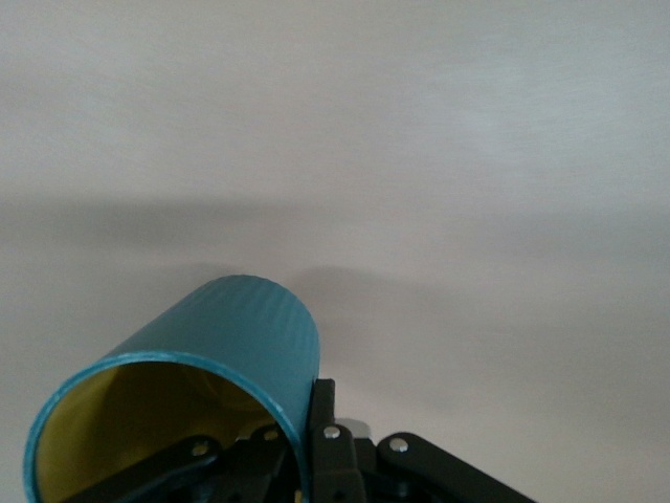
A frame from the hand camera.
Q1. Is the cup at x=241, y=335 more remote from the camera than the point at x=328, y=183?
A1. no

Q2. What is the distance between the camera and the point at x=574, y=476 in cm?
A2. 28.7 cm

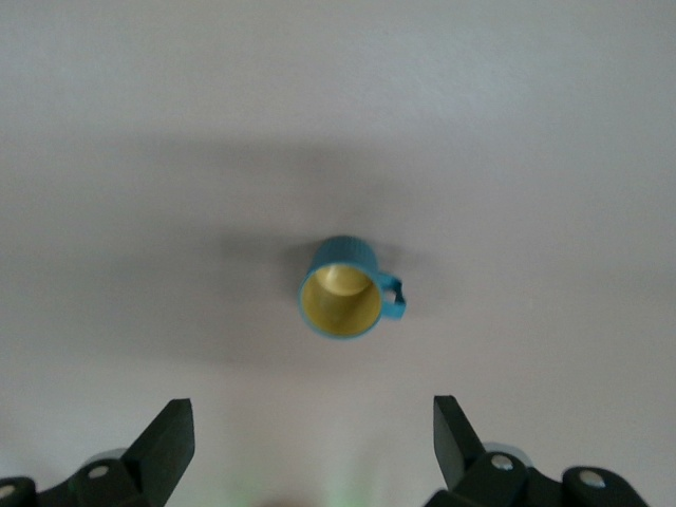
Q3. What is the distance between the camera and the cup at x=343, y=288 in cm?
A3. 48.4 cm

